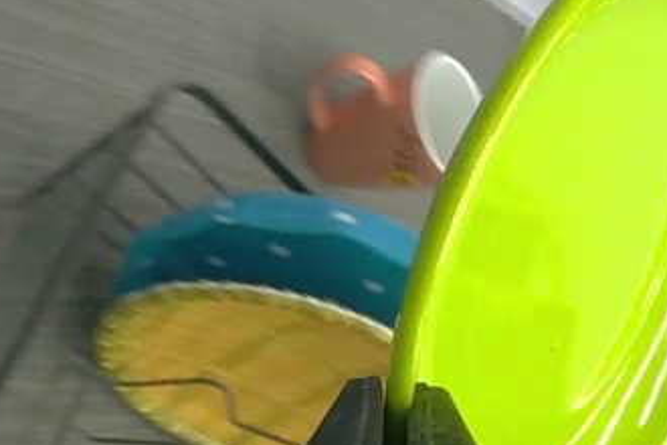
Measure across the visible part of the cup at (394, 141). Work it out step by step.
True size: about 7.1 cm
Endpoints: (392, 71), (396, 184)
Size in the image = sqrt((396 - 392)^2 + (184 - 71)^2) = 113 px
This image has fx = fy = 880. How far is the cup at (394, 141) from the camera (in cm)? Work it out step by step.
Distance from the camera = focal length * true size / size in the image = 880 * 7.1 / 113 = 55.3 cm
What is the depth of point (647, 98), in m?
0.188
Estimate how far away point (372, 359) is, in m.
0.380
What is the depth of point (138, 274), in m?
0.383
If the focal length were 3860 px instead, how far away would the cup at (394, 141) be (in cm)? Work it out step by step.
Distance from the camera = focal length * true size / size in the image = 3860 * 7.1 / 113 = 242.5 cm
